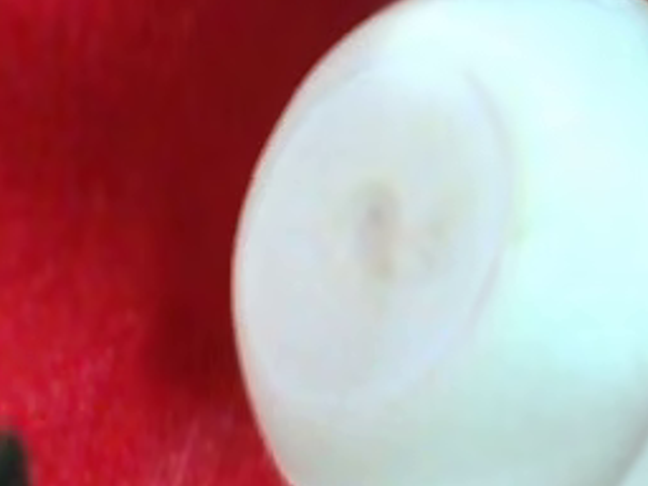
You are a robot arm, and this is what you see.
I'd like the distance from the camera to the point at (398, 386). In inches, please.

It's roughly 4.6 inches from the lens.

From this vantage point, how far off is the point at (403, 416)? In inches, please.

Roughly 4.6 inches.

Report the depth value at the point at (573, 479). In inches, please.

Roughly 4.6 inches.

